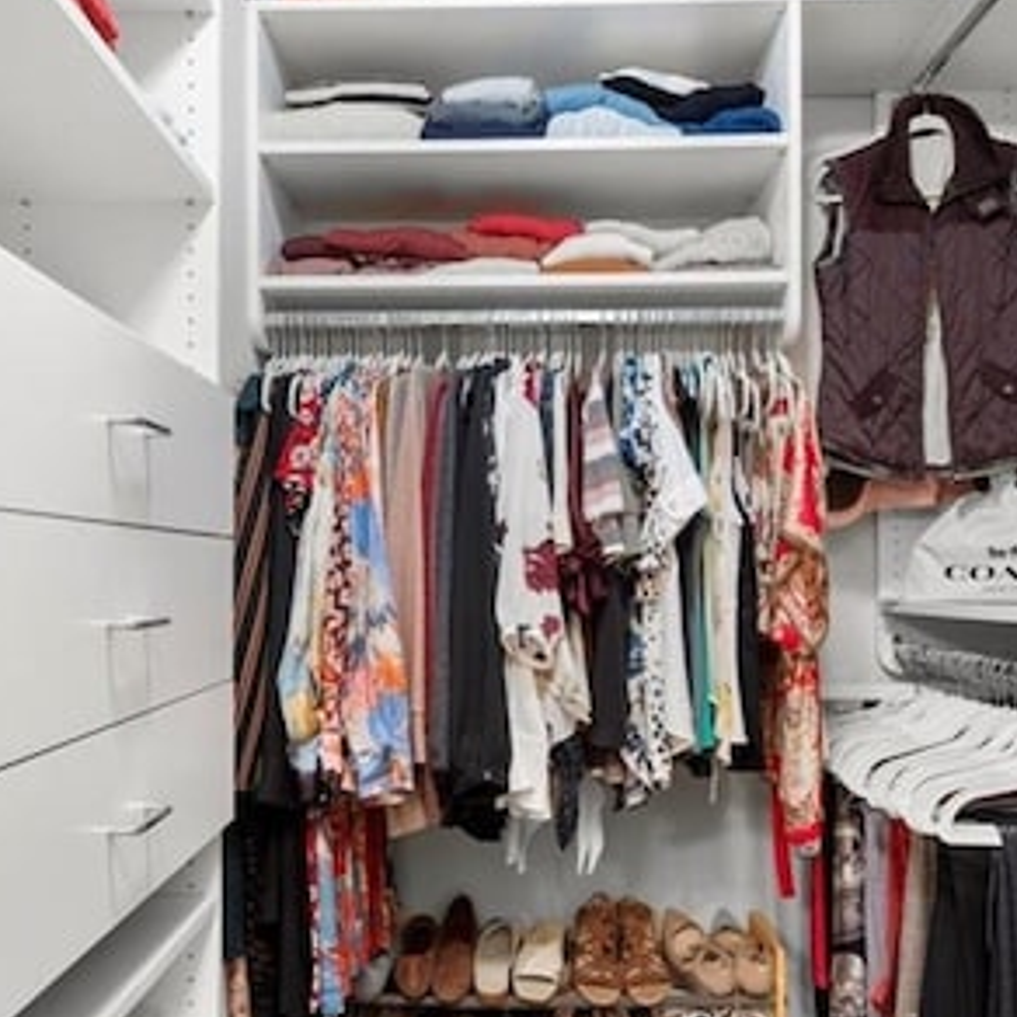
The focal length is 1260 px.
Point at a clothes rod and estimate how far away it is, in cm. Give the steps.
Pixel: (524, 329)
Edges: (266, 329), (781, 322)
Apparent span = √((781 - 266)² + (329 - 322)²) = 515 px
Actual span ≈ 70.5 cm
Depth = focal length × actual span / apparent span = 1260 × 70.5 / 515 = 172.5 cm
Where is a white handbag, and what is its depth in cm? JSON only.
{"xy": [1015, 545], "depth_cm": 165.3}
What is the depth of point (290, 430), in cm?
152.4
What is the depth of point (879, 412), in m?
1.690
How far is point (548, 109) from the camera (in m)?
1.708
